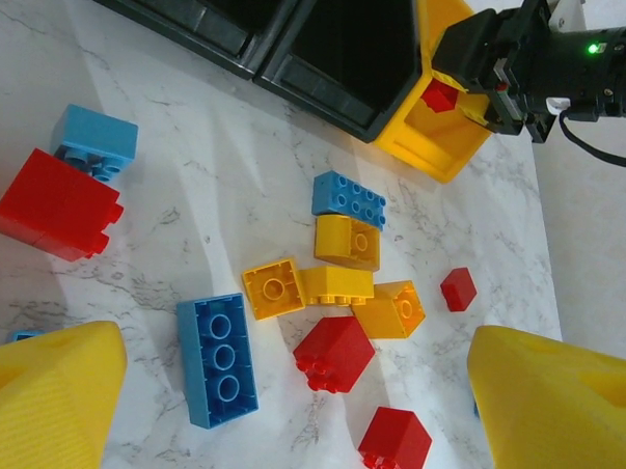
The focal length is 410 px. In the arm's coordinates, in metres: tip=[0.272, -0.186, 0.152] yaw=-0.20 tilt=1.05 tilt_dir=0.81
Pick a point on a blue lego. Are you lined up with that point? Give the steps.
Blue lego: at (97, 142)
Where the gripper would land if it went straight down: (98, 344)
Error right in the image ≈ -0.024 m
Error up in the image ≈ 0.088 m
Image right, in the arm's axes = (cos(yaw), sin(yaw)) = (cos(-0.20), sin(-0.20)) = (0.980, -0.199)
Image up, in the arm's axes = (-sin(yaw), cos(yaw)) = (0.199, 0.980)
Move = error right × image right + error up × image up = -0.024 × (0.980, -0.199) + 0.088 × (0.199, 0.980) = (-0.006, 0.091) m
Target = tip + move = (0.272, -0.186) + (-0.006, 0.091) = (0.266, -0.095) m
Distance to move = √((-0.006)² + 0.091²) = 0.091 m
Lined up (within 0.02 m)? 0.091 ≥ 0.02, so no
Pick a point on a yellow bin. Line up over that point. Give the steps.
Yellow bin: at (446, 137)
Where the gripper would land if it went straight down: (98, 344)
Error right in the image ≈ 0.297 m
Error up in the image ≈ 0.208 m
Image right, in the arm's axes = (cos(yaw), sin(yaw)) = (cos(-0.20), sin(-0.20)) = (0.980, -0.199)
Image up, in the arm's axes = (-sin(yaw), cos(yaw)) = (0.199, 0.980)
Move = error right × image right + error up × image up = 0.297 × (0.980, -0.199) + 0.208 × (0.199, 0.980) = (0.332, 0.145) m
Target = tip + move = (0.272, -0.186) + (0.332, 0.145) = (0.604, -0.041) m
Distance to move = √(0.332² + 0.145²) = 0.362 m
Already lined up (within 0.02 m)? 0.362 ≥ 0.02, so no
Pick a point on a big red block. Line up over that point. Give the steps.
Big red block: at (336, 352)
Where the gripper would land if it went straight down: (98, 344)
Error right in the image ≈ 0.133 m
Error up in the image ≈ -0.002 m
Image right, in the arm's axes = (cos(yaw), sin(yaw)) = (cos(-0.20), sin(-0.20)) = (0.980, -0.199)
Image up, in the arm's axes = (-sin(yaw), cos(yaw)) = (0.199, 0.980)
Move = error right × image right + error up × image up = 0.133 × (0.980, -0.199) + (-0.002) × (0.199, 0.980) = (0.130, -0.028) m
Target = tip + move = (0.272, -0.186) + (0.130, -0.028) = (0.402, -0.214) m
Distance to move = √(0.130² + (-0.028)²) = 0.133 m
Already lined up (within 0.02 m)? 0.133 ≥ 0.02, so no
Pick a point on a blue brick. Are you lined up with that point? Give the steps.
Blue brick: at (221, 391)
Where the gripper would land if it went straight down: (98, 344)
Error right in the image ≈ 0.061 m
Error up in the image ≈ -0.022 m
Image right, in the arm's axes = (cos(yaw), sin(yaw)) = (cos(-0.20), sin(-0.20)) = (0.980, -0.199)
Image up, in the arm's axes = (-sin(yaw), cos(yaw)) = (0.199, 0.980)
Move = error right × image right + error up × image up = 0.061 × (0.980, -0.199) + (-0.022) × (0.199, 0.980) = (0.055, -0.034) m
Target = tip + move = (0.272, -0.186) + (0.055, -0.034) = (0.327, -0.220) m
Distance to move = √(0.055² + (-0.034)²) = 0.065 m
Lined up (within 0.02 m)? 0.065 ≥ 0.02, so no
